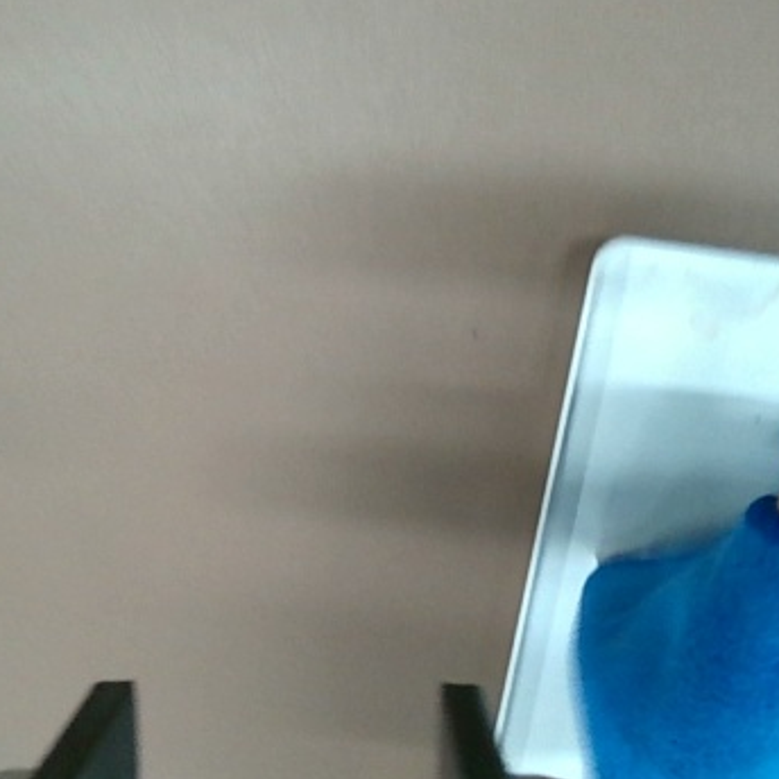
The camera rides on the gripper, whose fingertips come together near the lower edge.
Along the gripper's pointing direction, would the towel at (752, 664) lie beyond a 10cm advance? No.
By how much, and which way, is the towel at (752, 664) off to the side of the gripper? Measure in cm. Right 11.2cm.
